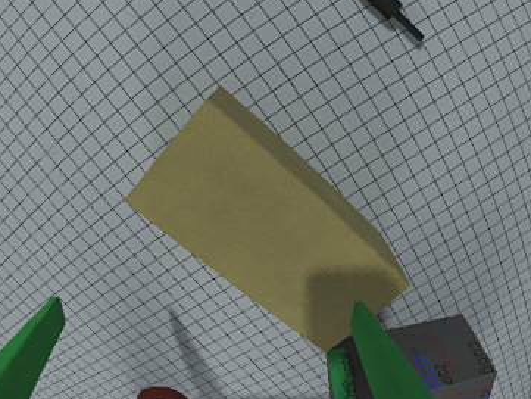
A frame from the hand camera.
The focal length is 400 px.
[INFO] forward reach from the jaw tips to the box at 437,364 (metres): 0.040
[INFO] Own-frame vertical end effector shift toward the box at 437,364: down
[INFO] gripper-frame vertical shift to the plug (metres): 0.110 up
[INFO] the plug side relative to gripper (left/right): right
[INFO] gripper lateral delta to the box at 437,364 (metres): 0.124 to the right
